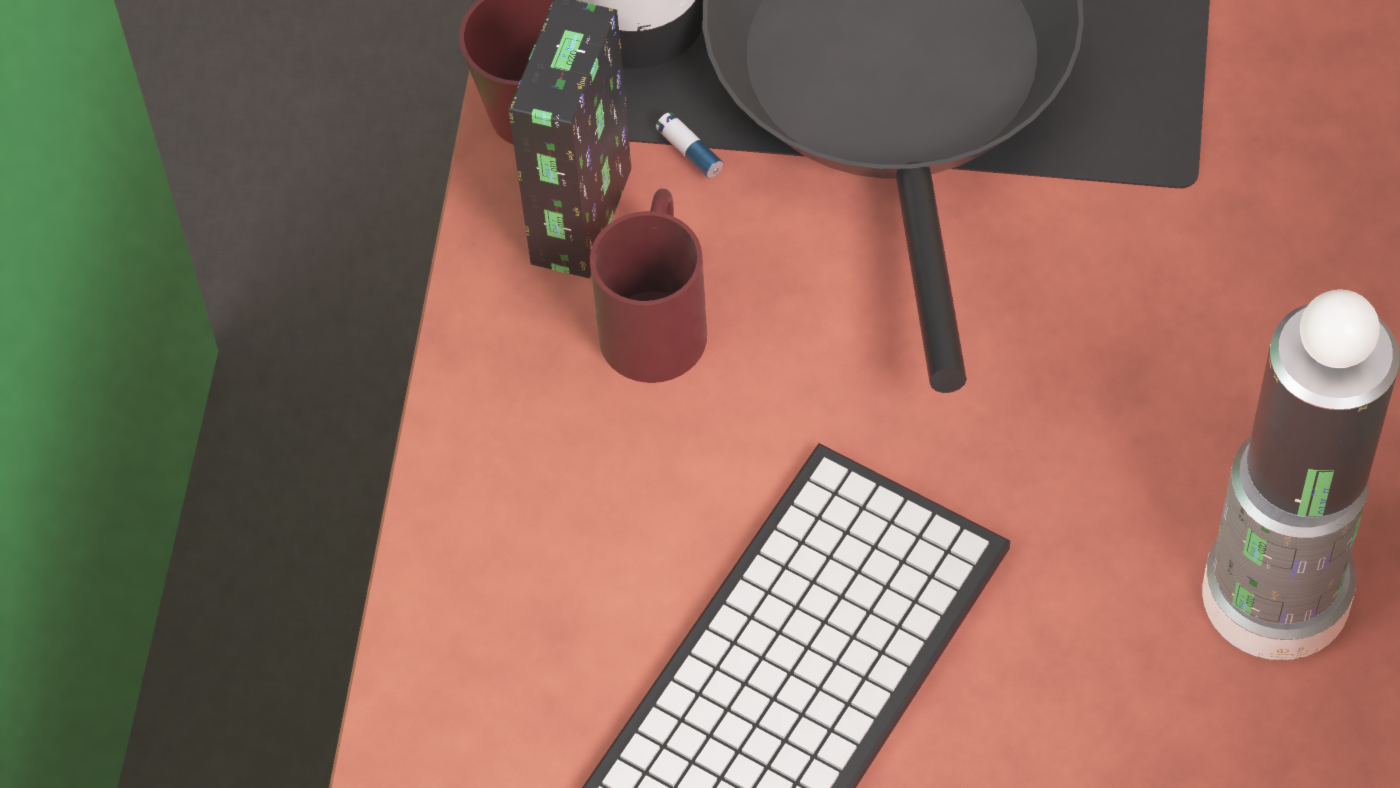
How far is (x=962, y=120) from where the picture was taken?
213.3cm

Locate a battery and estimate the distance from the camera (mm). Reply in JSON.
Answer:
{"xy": [689, 145], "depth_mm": 2119}

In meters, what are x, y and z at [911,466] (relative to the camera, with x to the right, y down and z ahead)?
(0.126, 0.043, 2.012)

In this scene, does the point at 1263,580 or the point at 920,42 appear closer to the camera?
the point at 1263,580

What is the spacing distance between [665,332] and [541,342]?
0.327 feet

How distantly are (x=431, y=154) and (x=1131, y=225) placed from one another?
1.16 metres

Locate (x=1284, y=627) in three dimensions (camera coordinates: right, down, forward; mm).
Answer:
(330, 132, 1909)

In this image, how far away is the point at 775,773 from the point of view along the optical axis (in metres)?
1.90

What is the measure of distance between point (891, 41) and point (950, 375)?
299 millimetres

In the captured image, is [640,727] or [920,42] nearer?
[640,727]

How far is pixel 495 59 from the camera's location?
7.015 ft

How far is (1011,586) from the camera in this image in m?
1.97

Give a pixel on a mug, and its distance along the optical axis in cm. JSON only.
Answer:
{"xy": [649, 273], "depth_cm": 206.0}

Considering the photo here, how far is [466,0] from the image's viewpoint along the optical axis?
322.0 centimetres

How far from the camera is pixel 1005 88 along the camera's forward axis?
2.15 m

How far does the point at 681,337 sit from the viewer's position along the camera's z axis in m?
2.02

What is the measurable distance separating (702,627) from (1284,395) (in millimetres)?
390

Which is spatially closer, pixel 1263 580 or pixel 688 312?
pixel 1263 580

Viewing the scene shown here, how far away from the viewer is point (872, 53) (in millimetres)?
2163
